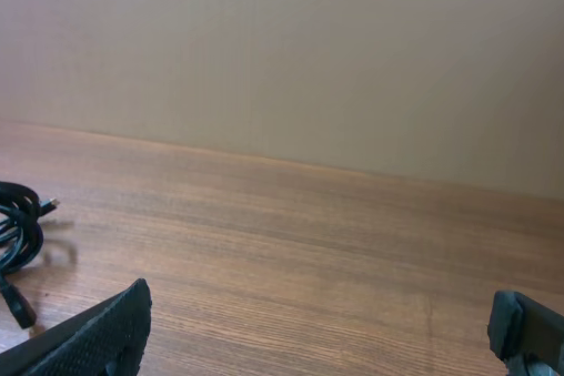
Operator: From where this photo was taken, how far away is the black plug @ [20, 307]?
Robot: It's roughly 28 cm from the lens.
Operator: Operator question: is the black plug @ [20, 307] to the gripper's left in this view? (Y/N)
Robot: Y
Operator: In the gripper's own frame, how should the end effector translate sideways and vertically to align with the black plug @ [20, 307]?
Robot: Move 24 cm to the left and 14 cm down.
